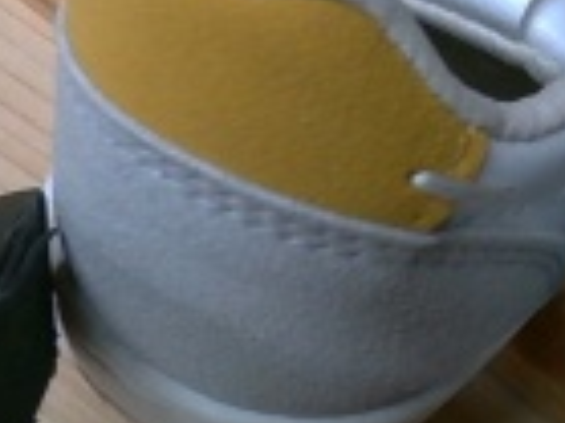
What's the camera depth reading for the grey-and-white sneaker at pixel [404, 79]? Round it. 0.07 m
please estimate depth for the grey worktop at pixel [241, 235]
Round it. grey worktop not found
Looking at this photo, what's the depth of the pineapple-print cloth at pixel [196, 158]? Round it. pineapple-print cloth not visible
